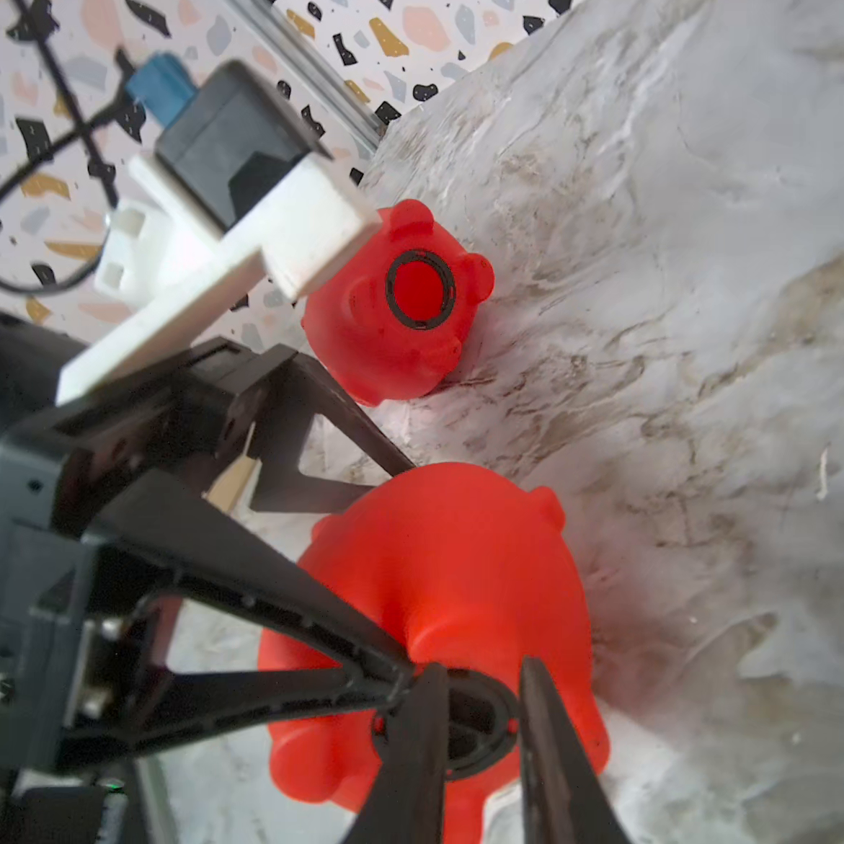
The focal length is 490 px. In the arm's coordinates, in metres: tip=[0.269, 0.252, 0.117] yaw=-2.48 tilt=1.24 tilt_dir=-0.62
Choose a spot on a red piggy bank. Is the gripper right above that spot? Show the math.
Red piggy bank: at (389, 317)
Where the gripper would land: (688, 741)
Gap right in the image: about -0.096 m
Gap up in the image: about 0.191 m
Image right, in the arm's axes = (cos(yaw), sin(yaw)) = (cos(-2.48), sin(-2.48)) = (-0.789, -0.614)
Image up, in the arm's axes = (-sin(yaw), cos(yaw)) = (0.614, -0.789)
Move = gap right * image right + gap up * image up = -0.096 * (-0.789, -0.614) + 0.191 * (0.614, -0.789) = (0.193, -0.092) m
Goal = tip + move = (0.269, 0.252) + (0.193, -0.092) = (0.462, 0.160) m
Distance to move = sqrt(0.193^2 + (-0.092)^2) = 0.214 m
Lined up (within 0.02 m)? 0.214 >= 0.02, so no
